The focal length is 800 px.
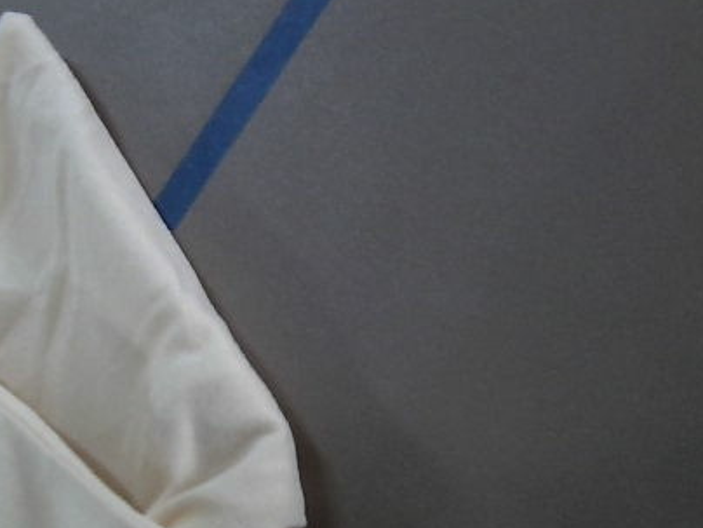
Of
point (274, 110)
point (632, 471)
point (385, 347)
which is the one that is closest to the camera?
point (632, 471)

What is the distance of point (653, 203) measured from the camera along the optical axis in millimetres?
176

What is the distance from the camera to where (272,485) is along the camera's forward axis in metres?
0.165

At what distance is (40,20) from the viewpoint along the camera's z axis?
0.778 feet

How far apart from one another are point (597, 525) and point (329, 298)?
0.076 m

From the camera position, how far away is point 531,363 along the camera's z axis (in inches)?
6.86

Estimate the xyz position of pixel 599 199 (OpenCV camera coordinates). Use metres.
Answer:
(0.054, -0.014, 0.179)

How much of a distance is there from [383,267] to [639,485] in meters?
0.072

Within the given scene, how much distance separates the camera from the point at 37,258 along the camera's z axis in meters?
0.199

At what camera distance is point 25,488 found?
0.170m

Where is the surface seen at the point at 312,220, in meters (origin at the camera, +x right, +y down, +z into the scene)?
(-0.010, -0.011, 0.197)

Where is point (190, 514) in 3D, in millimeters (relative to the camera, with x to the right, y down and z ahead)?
(-34, 52, 164)

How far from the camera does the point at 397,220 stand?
0.191m

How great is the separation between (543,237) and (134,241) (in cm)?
9.5

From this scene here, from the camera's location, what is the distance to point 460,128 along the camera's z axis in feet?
0.631

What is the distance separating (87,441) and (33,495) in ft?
0.058

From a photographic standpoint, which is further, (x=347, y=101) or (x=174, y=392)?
(x=347, y=101)

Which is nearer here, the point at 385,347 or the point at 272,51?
the point at 385,347

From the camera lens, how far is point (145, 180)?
0.214m

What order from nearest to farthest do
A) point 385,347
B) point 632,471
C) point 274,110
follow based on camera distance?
point 632,471, point 385,347, point 274,110

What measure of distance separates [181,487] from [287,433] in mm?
25

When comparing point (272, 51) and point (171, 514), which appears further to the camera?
point (272, 51)

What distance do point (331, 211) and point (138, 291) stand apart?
5.0cm
